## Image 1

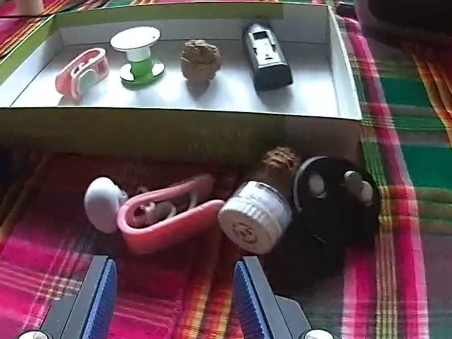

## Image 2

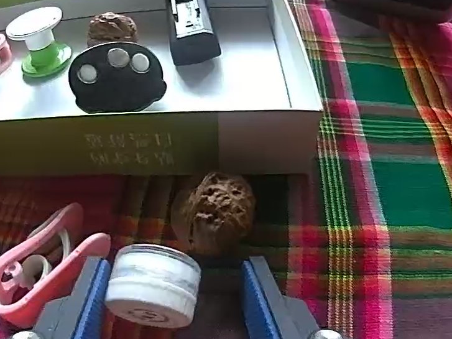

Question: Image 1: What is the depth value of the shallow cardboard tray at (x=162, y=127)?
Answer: Looks like 19.5 cm.

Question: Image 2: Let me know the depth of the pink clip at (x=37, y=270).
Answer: Approximately 12.5 cm.

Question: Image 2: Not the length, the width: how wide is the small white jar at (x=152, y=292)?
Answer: Something like 2.6 cm.

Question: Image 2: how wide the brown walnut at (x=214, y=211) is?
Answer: About 2.8 cm, judging by the image.

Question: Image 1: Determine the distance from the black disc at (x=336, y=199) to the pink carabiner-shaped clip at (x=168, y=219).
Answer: It's about 7.4 cm.

